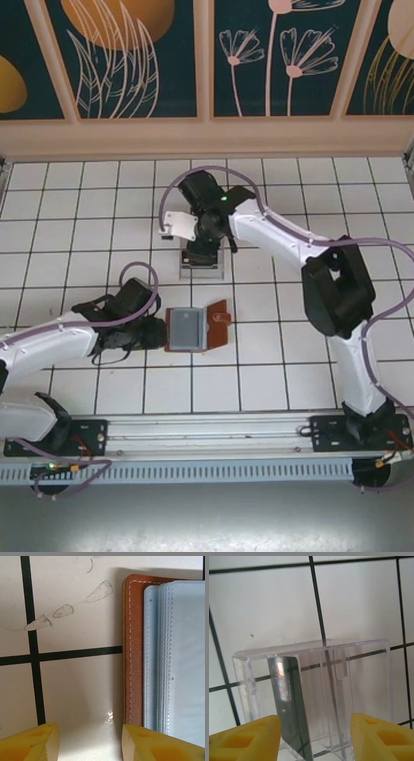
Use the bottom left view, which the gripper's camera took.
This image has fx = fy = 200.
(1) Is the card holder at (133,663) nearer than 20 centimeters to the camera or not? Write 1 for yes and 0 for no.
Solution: 1
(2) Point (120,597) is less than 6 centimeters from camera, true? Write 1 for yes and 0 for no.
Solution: 0
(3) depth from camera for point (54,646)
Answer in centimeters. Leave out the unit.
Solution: 9.7
